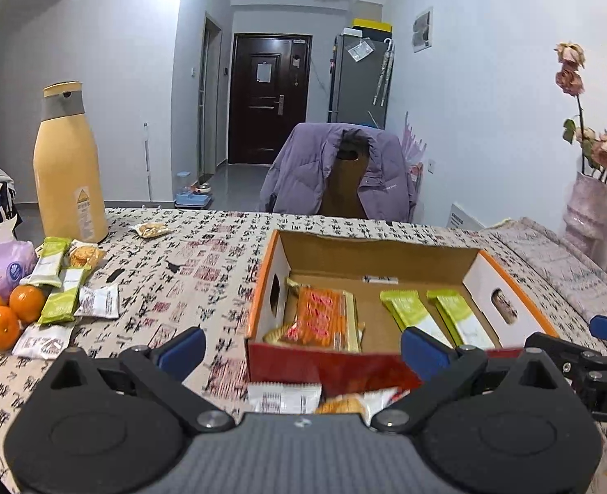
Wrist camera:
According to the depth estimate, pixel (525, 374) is 0.068 m from the camera.
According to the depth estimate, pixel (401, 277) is 0.457 m from the camera.
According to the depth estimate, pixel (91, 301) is 0.325 m from the camera.
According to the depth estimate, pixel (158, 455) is 0.042 m from the camera.
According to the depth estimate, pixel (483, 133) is 1.221 m from the camera.
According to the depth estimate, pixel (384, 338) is 0.343 m from the camera.
